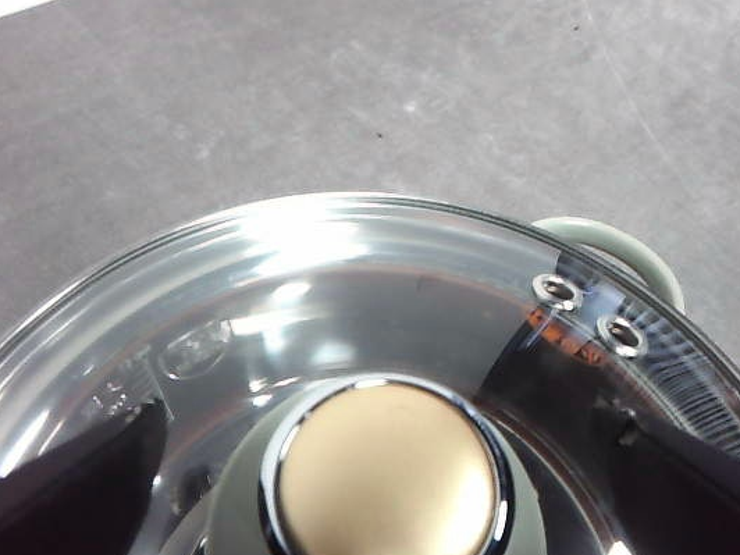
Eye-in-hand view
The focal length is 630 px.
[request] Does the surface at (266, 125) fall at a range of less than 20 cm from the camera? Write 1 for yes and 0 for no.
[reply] 0
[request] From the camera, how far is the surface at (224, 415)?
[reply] The surface at (224, 415) lies at roughly 22.5 cm from the camera.
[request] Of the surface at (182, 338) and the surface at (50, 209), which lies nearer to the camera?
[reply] The surface at (182, 338) and the surface at (50, 209) differ in depth, and the closer of them is the surface at (182, 338).
